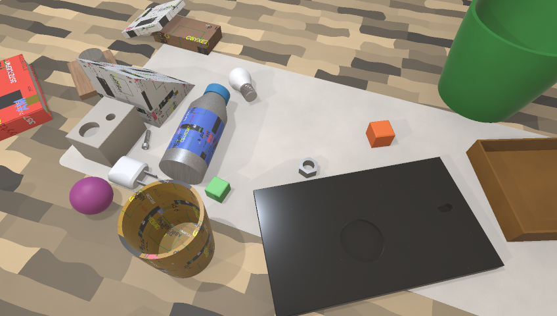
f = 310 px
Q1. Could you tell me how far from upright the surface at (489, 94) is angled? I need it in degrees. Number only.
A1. 7

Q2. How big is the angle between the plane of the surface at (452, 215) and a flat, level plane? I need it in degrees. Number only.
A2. 0

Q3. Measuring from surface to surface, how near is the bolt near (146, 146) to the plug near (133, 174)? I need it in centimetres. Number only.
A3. 1.8

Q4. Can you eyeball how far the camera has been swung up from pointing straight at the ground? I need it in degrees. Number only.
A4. 34

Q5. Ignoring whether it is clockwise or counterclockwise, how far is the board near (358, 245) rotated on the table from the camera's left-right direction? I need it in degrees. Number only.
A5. 12

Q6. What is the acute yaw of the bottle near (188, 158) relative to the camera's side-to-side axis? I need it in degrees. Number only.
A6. 77

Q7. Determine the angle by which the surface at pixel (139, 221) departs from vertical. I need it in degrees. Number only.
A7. 2

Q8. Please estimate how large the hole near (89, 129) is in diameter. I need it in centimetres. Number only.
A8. 2.0

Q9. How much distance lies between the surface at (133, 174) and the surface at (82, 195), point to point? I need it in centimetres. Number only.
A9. 4.9

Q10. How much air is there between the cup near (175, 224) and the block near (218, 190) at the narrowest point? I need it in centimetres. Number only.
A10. 2.7

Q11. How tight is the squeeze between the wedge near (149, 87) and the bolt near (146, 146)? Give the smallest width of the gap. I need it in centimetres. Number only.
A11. 1.0

